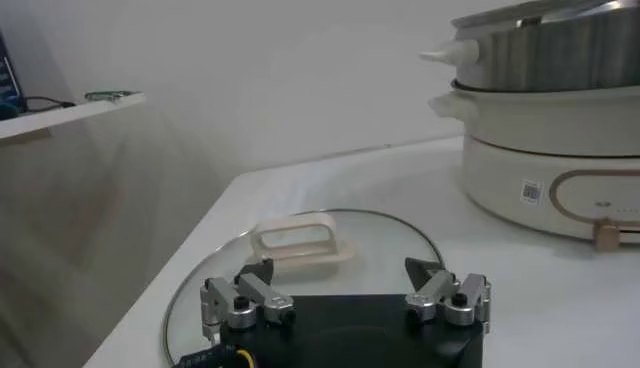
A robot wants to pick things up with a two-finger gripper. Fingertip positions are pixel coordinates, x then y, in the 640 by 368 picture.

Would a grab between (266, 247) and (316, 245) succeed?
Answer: No

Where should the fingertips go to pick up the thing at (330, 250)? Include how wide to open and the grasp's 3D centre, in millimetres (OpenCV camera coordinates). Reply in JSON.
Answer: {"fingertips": [[273, 261], [306, 232]], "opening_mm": 54, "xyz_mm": [-33, 61, 338]}

